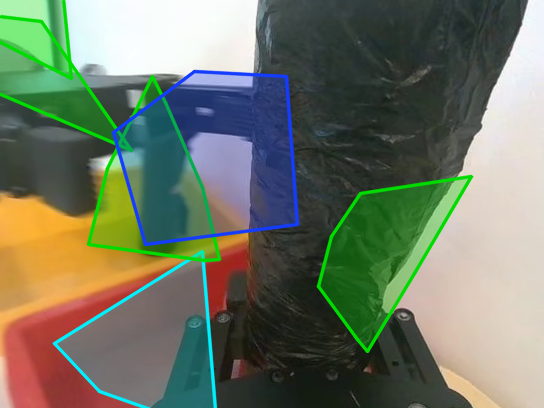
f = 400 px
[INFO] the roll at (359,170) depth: 8.3 centimeters
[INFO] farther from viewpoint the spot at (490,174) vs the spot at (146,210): the spot at (146,210)
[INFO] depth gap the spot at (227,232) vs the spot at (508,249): 16.4 centimeters
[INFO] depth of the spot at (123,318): 33.0 centimeters
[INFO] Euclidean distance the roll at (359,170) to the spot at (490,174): 22.6 centimeters
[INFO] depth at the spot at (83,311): 30.0 centimeters
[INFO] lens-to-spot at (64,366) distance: 31.4 centimeters
